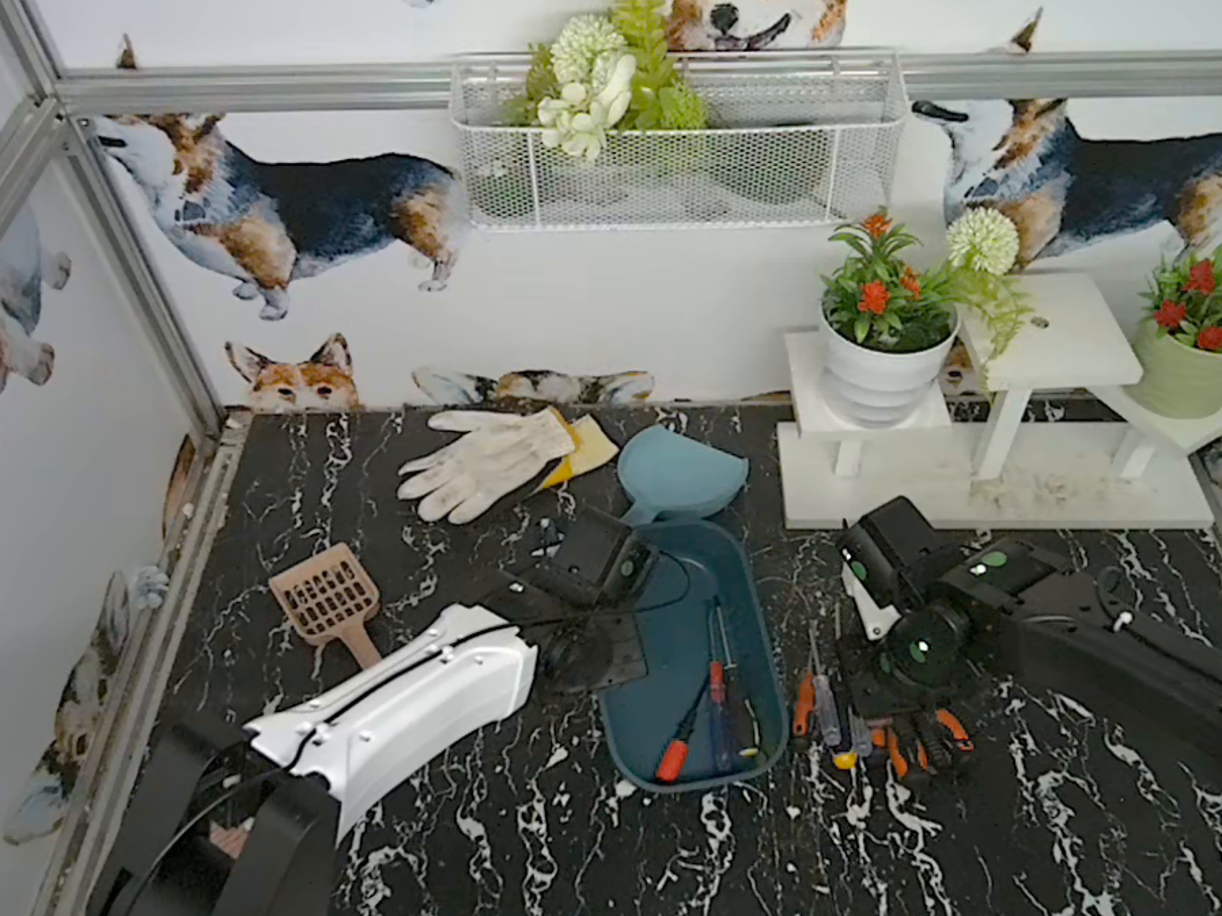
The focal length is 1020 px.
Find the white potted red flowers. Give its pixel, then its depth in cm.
(886, 322), 89.1 cm
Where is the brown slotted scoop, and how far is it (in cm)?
(332, 595), 106.8 cm
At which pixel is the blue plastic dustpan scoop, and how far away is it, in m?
(662, 473), 1.170 m
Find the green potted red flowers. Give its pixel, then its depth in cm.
(1205, 321), 93.4 cm
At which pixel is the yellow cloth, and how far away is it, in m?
(590, 447), 1.194 m
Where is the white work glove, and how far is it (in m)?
(491, 455), 1.166 m
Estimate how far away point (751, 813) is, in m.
0.92
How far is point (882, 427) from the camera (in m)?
1.00
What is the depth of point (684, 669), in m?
0.97
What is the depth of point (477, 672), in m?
0.58
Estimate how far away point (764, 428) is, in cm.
122.5
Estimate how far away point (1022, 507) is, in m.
1.12
